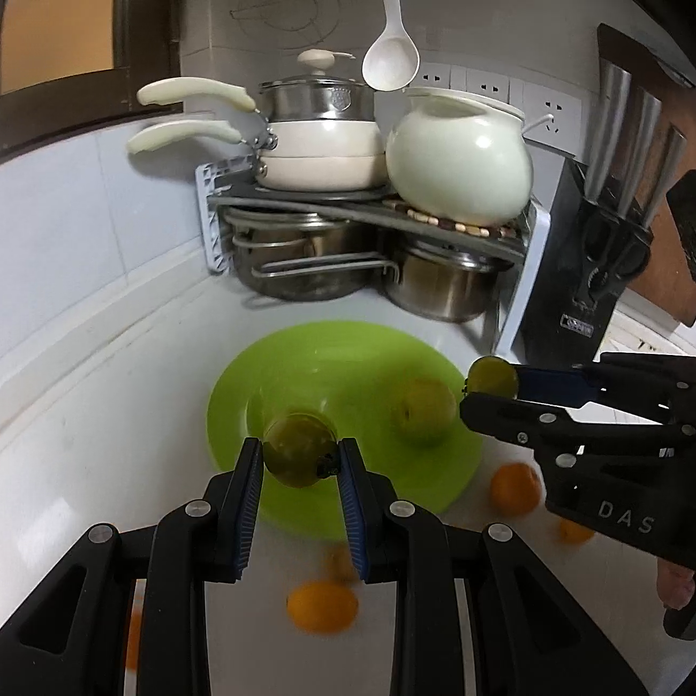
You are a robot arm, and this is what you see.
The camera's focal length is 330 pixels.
**Question:** In a depth map where nearer surfaces are rendered brighter, which of the cream saucepan or the small green fruit at <298, 455> would appear brighter?
(A) the small green fruit
(B) the cream saucepan
**Answer:** (A)

**Question:** In a depth map from this camera where larger values mean farther, would the small green fruit at <298, 455> have a smaller value than the cream saucepan?
(A) yes
(B) no
**Answer:** (A)

**Question:** In a top-to-bottom list of what's in the photo, would the small green fruit at <298, 455> be placed ahead of the cream saucepan?
(A) yes
(B) no
**Answer:** (B)

